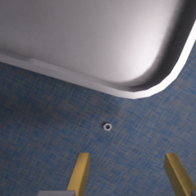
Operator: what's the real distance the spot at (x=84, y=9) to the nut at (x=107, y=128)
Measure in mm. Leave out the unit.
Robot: 142
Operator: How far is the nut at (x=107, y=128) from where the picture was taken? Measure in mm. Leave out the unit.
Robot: 190
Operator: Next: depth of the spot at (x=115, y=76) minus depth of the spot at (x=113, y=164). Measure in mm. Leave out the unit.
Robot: -40
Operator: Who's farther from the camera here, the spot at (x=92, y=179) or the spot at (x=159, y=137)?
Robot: spot at (x=92, y=179)
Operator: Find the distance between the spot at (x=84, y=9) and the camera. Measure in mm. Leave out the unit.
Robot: 153
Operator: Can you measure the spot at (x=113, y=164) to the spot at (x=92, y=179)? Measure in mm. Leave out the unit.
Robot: 42
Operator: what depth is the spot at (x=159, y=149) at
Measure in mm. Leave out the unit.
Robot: 196
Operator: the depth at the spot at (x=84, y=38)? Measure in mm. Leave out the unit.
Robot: 161
